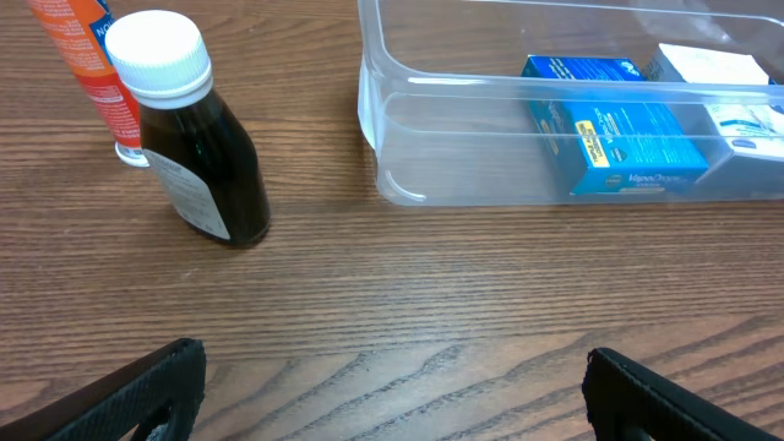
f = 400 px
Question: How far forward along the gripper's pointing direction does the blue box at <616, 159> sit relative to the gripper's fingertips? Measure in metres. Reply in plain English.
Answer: Ignoring sideways offset, the blue box at <616, 159> is ahead of the fingertips along the gripper's axis by 0.148 m.

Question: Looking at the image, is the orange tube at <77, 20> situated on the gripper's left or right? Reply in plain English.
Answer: With respect to the fingers, the orange tube at <77, 20> is located on the left.

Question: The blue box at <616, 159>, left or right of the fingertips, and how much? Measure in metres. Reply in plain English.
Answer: I need to move sideways to line up with the blue box at <616, 159>, and the move is 0.128 m right.

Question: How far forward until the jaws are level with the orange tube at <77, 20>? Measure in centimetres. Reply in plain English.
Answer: The approach-axis offset between the TCP and the orange tube at <77, 20> is 11.6 cm.

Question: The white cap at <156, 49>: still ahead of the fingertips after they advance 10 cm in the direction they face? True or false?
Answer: False.

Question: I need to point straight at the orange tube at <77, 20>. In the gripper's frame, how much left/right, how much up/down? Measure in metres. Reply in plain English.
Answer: To line the gripper up with the orange tube at <77, 20> in its own frame, it should move 0.133 m left and 0.076 m up.

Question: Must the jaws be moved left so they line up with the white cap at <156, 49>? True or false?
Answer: True.

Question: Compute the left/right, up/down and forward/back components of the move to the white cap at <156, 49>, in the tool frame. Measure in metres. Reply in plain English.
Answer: Using the gripper's own axes, the move from the fingertips to the white cap at <156, 49> is 0.076 m left, 0.066 m up and 0.068 m forward.

